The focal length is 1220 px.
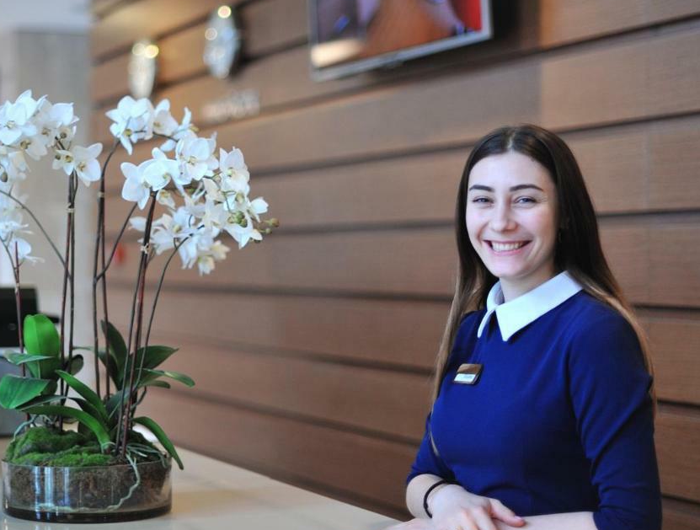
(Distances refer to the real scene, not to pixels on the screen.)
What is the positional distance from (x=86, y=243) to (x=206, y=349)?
269cm

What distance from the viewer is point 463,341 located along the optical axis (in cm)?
199

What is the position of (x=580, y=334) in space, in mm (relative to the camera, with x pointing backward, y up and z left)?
(-1700, -97, -320)

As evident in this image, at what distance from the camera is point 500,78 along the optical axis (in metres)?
3.44

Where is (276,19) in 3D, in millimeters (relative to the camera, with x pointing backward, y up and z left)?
(-4596, 929, 278)

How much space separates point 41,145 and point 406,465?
2.24 meters

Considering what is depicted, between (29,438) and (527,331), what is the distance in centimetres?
82

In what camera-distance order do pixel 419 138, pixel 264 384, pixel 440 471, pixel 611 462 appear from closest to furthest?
pixel 611 462 < pixel 440 471 < pixel 419 138 < pixel 264 384

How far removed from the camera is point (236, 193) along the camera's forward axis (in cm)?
187

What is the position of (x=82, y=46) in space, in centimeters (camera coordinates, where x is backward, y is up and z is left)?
(-762, 138, 169)

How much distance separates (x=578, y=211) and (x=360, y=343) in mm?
2344

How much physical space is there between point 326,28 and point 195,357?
1.83 metres

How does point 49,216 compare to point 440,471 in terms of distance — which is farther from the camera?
point 49,216

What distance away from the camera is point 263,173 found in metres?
4.69

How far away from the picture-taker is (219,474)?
7.68ft

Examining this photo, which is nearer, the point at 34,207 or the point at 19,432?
the point at 19,432

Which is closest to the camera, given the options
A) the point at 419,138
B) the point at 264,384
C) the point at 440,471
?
the point at 440,471

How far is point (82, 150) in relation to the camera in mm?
1942

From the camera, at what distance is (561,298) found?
1798 millimetres

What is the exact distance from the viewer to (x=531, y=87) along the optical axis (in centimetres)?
332

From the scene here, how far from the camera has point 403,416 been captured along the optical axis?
3.90 m

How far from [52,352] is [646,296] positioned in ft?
4.97

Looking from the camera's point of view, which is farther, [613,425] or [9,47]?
[9,47]
